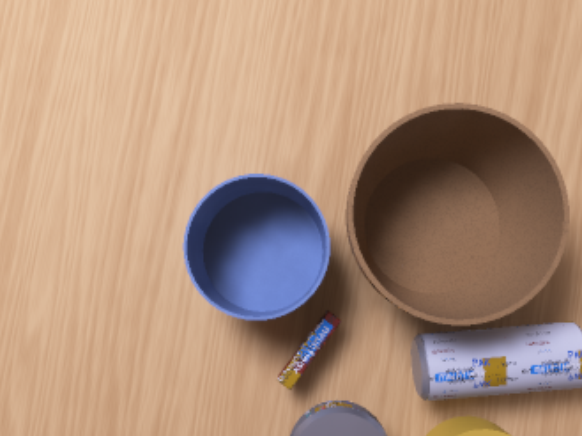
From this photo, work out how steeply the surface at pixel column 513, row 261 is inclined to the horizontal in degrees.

About 75 deg.

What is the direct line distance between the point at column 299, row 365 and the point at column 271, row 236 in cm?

About 11 cm.

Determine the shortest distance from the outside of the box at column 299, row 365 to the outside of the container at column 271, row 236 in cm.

About 2 cm.

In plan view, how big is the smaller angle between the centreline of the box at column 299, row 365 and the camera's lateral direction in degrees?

About 53 deg.

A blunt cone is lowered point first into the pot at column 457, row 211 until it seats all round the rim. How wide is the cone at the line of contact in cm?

About 15 cm.

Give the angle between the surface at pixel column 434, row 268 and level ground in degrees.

About 0 deg.

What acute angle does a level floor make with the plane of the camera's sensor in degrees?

About 6 deg.

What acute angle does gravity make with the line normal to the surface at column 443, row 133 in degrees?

About 78 deg.

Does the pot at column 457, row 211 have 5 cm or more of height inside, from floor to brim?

Yes.

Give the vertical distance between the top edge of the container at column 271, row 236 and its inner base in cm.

About 7 cm.

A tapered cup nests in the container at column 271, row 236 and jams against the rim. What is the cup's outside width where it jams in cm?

About 10 cm.

